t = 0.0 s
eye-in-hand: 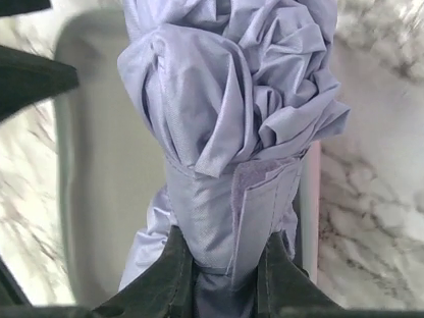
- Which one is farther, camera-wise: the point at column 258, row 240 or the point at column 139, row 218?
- the point at column 139, row 218
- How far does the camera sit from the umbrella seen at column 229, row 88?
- 0.094 m
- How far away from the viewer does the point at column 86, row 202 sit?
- 0.301 m
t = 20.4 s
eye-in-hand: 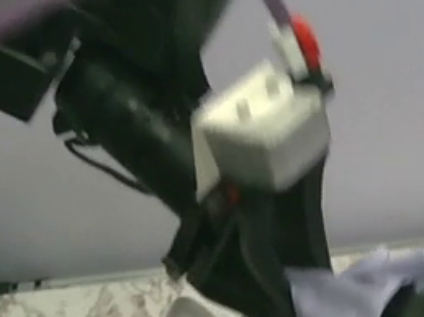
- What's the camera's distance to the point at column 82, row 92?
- 0.356 m
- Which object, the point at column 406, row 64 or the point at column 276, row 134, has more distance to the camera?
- the point at column 406, row 64
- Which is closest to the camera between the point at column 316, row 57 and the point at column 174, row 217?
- the point at column 316, row 57
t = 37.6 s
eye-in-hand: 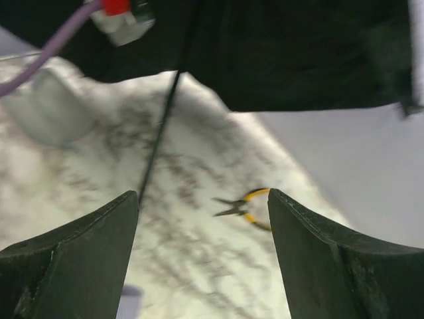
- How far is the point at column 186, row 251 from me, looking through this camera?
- 0.524 m
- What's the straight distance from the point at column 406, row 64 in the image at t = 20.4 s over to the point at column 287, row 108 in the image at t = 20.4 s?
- 0.600 m
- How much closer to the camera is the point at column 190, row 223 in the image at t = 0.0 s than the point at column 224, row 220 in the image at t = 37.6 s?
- 0.481 m
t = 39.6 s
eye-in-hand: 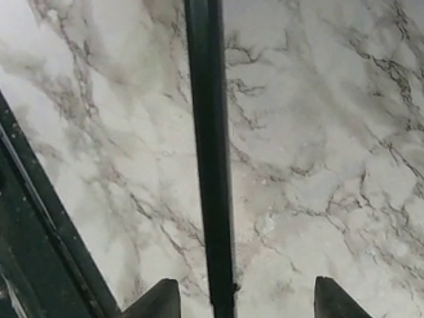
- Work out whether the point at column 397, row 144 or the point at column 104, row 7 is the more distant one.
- the point at column 104, row 7
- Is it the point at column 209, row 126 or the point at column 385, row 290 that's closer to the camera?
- the point at column 209, row 126
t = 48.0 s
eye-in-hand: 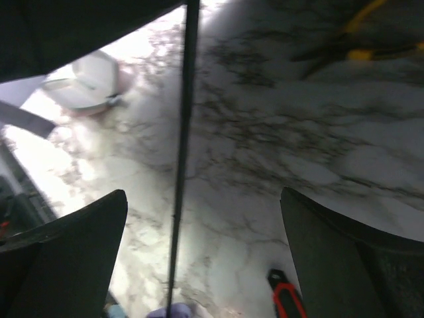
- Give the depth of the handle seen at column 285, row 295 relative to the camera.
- 0.268 m
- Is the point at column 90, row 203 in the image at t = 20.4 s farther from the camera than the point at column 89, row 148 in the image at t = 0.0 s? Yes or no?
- yes
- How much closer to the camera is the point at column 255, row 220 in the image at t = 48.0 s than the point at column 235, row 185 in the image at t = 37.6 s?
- 0.319 m
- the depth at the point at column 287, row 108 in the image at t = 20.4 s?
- 0.270 m
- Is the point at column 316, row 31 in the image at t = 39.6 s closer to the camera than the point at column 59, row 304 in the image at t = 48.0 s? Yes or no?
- no
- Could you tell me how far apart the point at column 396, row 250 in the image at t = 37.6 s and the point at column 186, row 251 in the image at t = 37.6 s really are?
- 0.498 m
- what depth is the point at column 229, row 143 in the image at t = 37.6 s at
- 0.708 m
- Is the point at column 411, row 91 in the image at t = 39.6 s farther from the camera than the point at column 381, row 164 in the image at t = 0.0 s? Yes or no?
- yes
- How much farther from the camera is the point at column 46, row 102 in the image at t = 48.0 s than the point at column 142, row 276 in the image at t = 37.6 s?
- 0.131 m
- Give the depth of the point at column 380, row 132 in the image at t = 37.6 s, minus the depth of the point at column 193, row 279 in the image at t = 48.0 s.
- 0.232 m
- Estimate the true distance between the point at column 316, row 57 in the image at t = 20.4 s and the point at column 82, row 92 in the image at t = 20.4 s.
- 0.134 m
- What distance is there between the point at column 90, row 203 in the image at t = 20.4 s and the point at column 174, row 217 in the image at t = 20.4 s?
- 0.114 m
